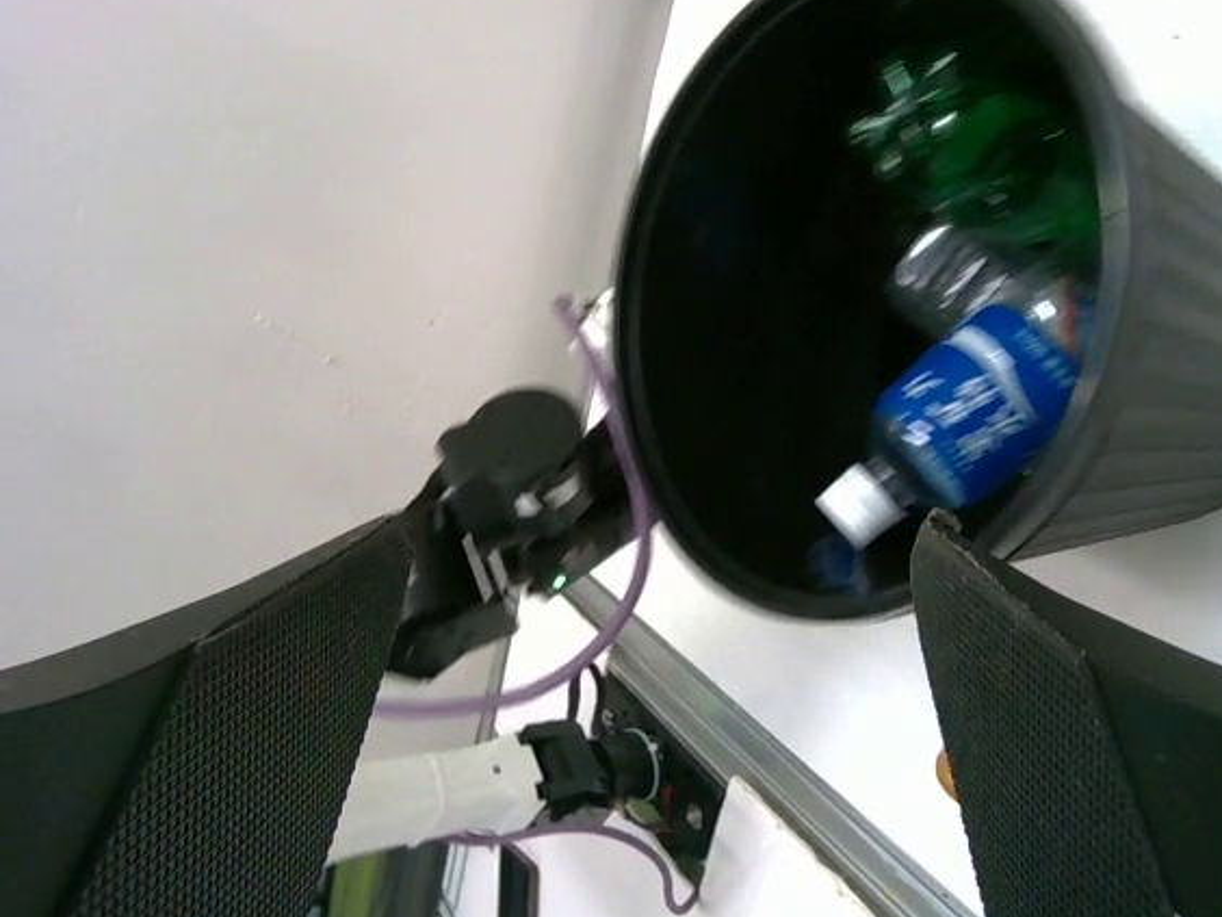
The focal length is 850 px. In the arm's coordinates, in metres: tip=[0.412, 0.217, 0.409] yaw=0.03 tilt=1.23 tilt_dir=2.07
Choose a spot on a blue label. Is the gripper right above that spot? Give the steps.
Blue label: at (980, 406)
Spot straight below the gripper: (1050, 530)
Offset right in the picture ≈ -0.072 m
Offset up in the picture ≈ 0.049 m
Picture right, in the arm's axes = (cos(yaw), sin(yaw)) = (cos(0.03), sin(0.03)) = (1.000, 0.030)
Picture up, in the arm's axes = (-sin(yaw), cos(yaw)) = (-0.030, 1.000)
Move = offset right × picture right + offset up × picture up = -0.072 × (1.000, 0.030) + 0.049 × (-0.030, 1.000) = (-0.073, 0.047) m
Target = tip + move = (0.412, 0.217) + (-0.073, 0.047) = (0.339, 0.264) m
Distance to move = √((-0.073)² + 0.047²) = 0.087 m
Lined up (within 0.02 m)? 0.087 ≥ 0.02, so no
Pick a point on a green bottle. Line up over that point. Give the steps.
Green bottle: at (976, 128)
Spot straight below the gripper: (1050, 530)
Offset right in the picture ≈ -0.054 m
Offset up in the picture ≈ 0.153 m
Picture right, in the arm's axes = (cos(yaw), sin(yaw)) = (cos(0.03), sin(0.03)) = (1.000, 0.030)
Picture up, in the arm's axes = (-sin(yaw), cos(yaw)) = (-0.030, 1.000)
Move = offset right × picture right + offset up × picture up = -0.054 × (1.000, 0.030) + 0.153 × (-0.030, 1.000) = (-0.059, 0.151) m
Target = tip + move = (0.412, 0.217) + (-0.059, 0.151) = (0.353, 0.368) m
Distance to move = √((-0.059)² + 0.151²) = 0.162 m
Lined up before moving (within 0.02 m)? 0.162 ≥ 0.02, so no
